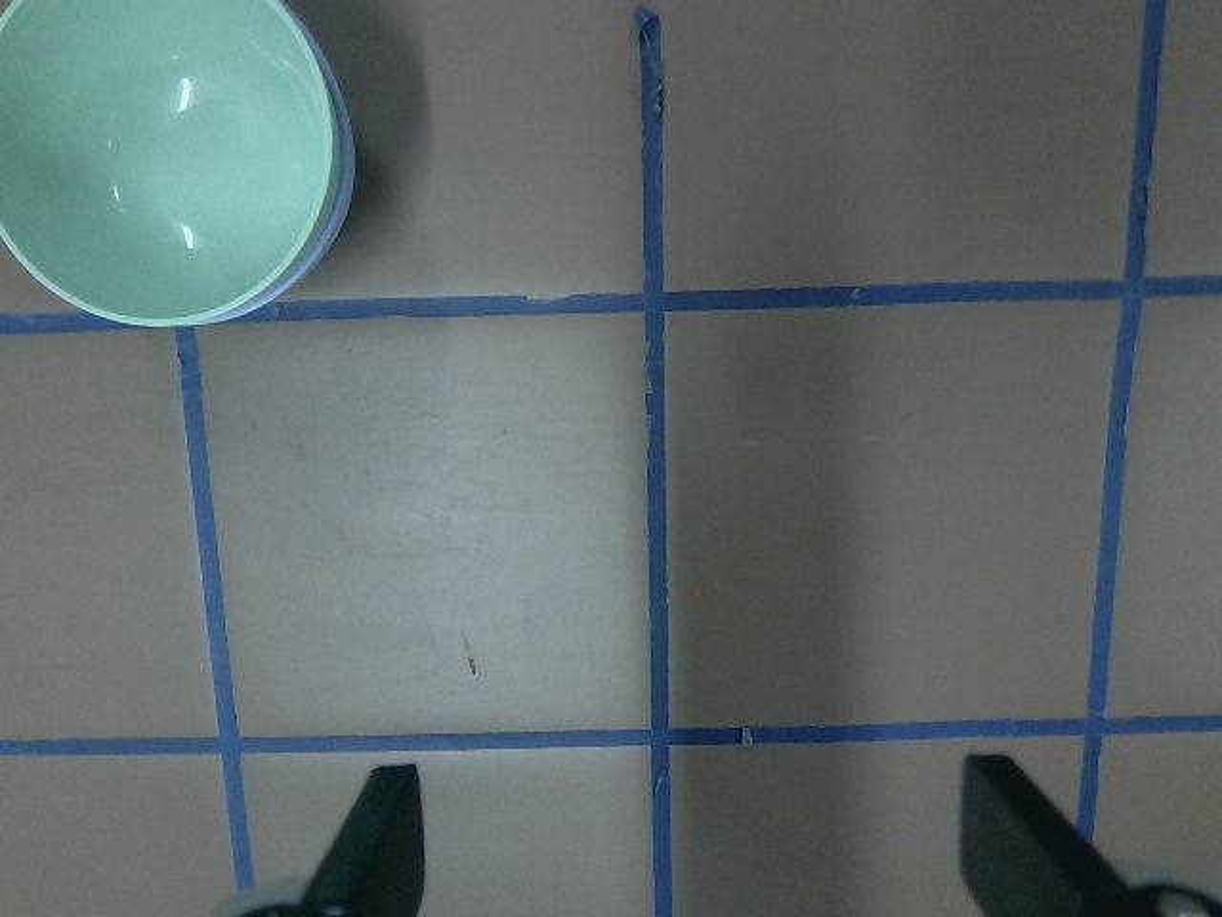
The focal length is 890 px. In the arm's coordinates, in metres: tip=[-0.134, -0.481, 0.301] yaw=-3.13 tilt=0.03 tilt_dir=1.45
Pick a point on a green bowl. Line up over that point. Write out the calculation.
Green bowl: pixel (172, 176)
Going straight down, the gripper lands at: (646, 487)
Offset right in the image: about -0.225 m
Offset up in the image: about 0.160 m
Image right, in the arm's axes = (cos(yaw), sin(yaw)) = (cos(-3.13), sin(-3.13)) = (-1.000, -0.012)
Image up, in the arm's axes = (-sin(yaw), cos(yaw)) = (0.012, -1.000)
Move = offset right * image right + offset up * image up = -0.225 * (-1.000, -0.012) + 0.160 * (0.012, -1.000) = (0.227, -0.157) m
Target = tip + move = (-0.134, -0.481) + (0.227, -0.157) = (0.093, -0.638) m
Distance to move = sqrt(0.227^2 + (-0.157)^2) = 0.276 m
Already lined up (within 0.02 m)? 0.276 >= 0.02, so no
